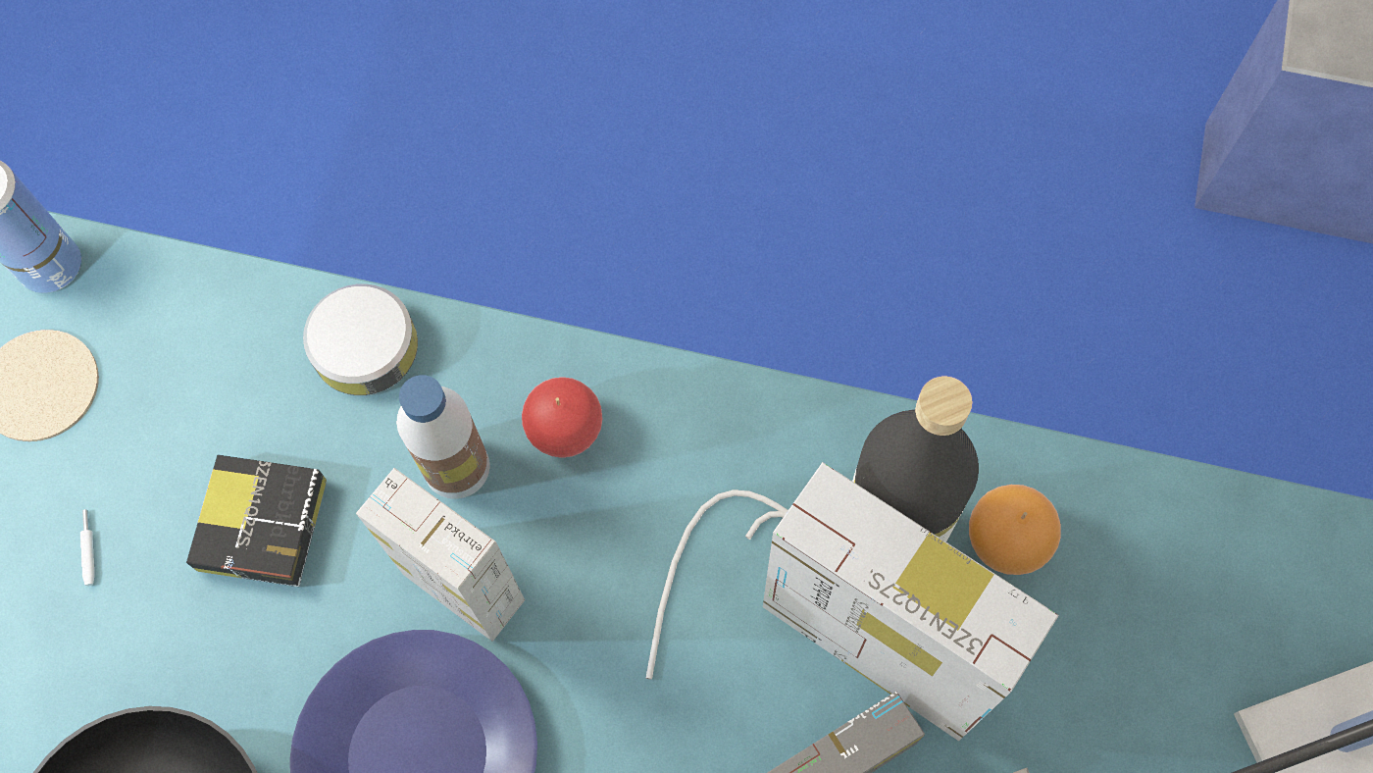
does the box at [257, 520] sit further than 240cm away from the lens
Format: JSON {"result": false}
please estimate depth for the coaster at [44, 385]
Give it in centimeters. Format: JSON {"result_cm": 118.1}
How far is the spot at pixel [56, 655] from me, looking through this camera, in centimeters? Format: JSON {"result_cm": 110.5}
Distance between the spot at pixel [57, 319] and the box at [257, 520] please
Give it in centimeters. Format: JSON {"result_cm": 26.2}
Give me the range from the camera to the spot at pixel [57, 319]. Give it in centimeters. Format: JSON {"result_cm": 120.7}
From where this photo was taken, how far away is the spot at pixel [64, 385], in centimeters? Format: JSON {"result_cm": 118.1}
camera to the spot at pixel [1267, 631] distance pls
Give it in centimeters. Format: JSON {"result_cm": 109.8}
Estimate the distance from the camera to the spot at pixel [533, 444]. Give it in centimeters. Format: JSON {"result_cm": 113.2}
